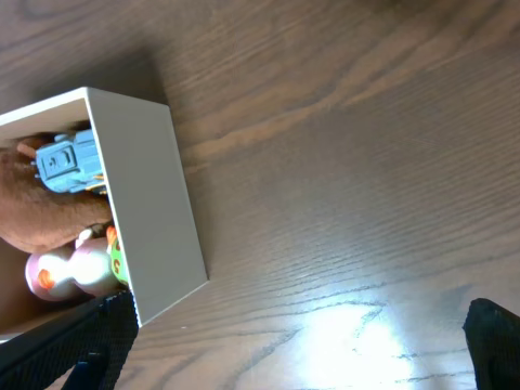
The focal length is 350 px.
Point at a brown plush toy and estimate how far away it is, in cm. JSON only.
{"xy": [37, 217], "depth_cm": 31.8}
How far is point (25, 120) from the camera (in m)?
0.290
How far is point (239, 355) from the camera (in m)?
0.360
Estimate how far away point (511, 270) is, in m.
0.288
